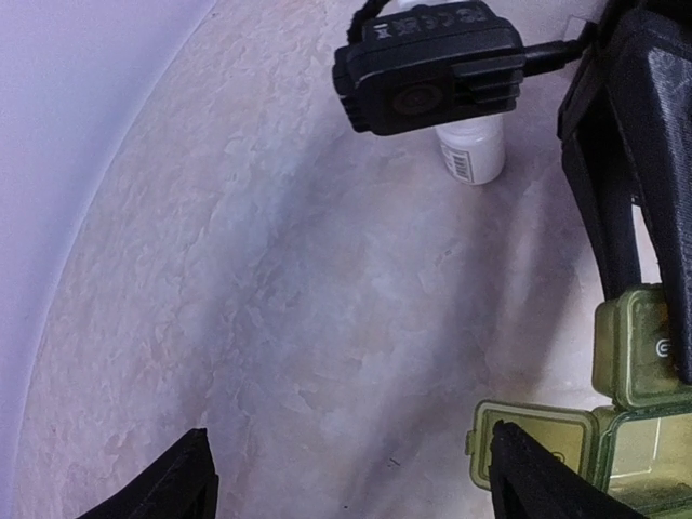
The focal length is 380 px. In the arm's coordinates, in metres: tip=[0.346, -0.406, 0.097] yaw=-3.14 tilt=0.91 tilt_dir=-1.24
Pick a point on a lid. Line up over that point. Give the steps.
Lid: pixel (633, 362)
Spot straight below the gripper: (421, 429)
Offset right in the image ≈ 0.072 m
Offset up in the image ≈ 0.014 m
Image right, in the arm's axes = (cos(yaw), sin(yaw)) = (cos(-3.14), sin(-3.14)) = (-1.000, -0.002)
Image up, in the arm's axes = (-sin(yaw), cos(yaw)) = (0.002, -1.000)
Move = offset right × image right + offset up × image up = 0.072 × (-1.000, -0.002) + 0.014 × (0.002, -1.000) = (-0.072, -0.014) m
Target = tip + move = (0.346, -0.406) + (-0.072, -0.014) = (0.274, -0.420) m
Length of the move = √((-0.072)² + (-0.014)²) = 0.073 m
Lined up already (within 0.02 m)? 0.073 ≥ 0.02, so no
